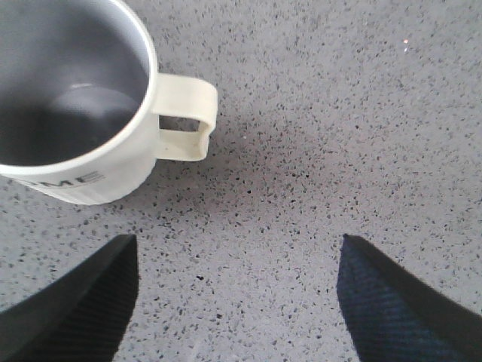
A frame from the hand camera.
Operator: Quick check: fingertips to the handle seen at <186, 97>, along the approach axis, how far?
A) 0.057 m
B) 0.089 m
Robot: A
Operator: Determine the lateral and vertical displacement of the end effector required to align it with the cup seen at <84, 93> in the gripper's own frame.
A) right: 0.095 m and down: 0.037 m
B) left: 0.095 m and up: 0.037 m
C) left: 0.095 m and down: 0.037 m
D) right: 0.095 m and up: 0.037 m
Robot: B
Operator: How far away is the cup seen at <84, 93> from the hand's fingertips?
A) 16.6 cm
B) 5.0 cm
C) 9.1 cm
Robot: A
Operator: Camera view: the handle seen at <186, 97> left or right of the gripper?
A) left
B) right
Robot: A
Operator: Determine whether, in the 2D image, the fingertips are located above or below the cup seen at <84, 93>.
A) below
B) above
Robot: A
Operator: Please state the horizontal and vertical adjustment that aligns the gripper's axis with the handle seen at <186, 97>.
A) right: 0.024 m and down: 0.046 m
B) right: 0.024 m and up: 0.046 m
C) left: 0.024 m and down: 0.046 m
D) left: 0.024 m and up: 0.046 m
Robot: D
